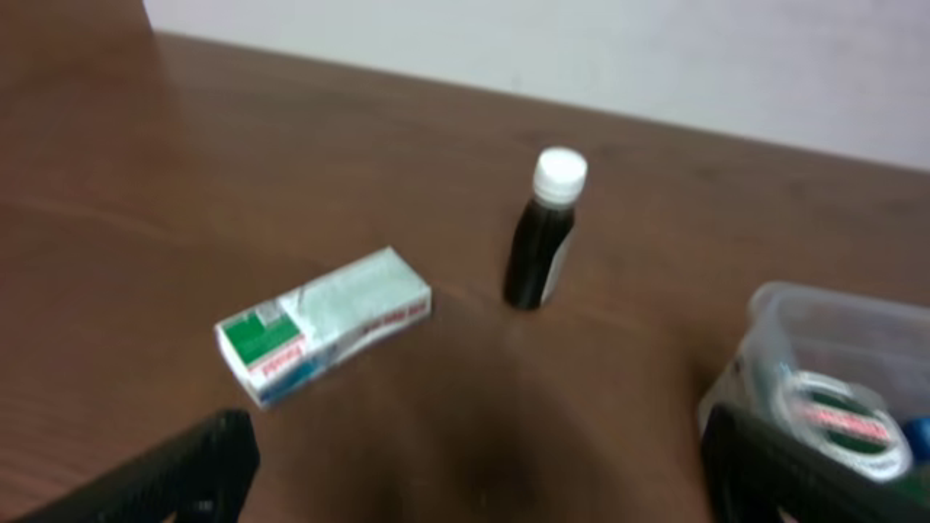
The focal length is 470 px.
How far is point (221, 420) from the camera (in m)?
0.086
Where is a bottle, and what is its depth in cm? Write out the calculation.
Pixel: (547, 223)
Edges: (519, 220), (570, 237)
Span in the image = sqrt((570 - 519)^2 + (237 - 220)^2) = 54 px
Physical span: about 3.3 cm
Depth = focal length * physical span / span in the image = 470 * 3.3 / 54 = 28.7 cm
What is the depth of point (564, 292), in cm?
35.7
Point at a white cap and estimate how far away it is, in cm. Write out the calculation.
Pixel: (560, 175)
Edges: (553, 203), (567, 148)
Span in the image = sqrt((567 - 553)^2 + (203 - 148)^2) = 57 px
Physical span: about 3.5 cm
Depth = focal length * physical span / span in the image = 470 * 3.5 / 57 = 28.9 cm
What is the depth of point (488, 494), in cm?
24.6
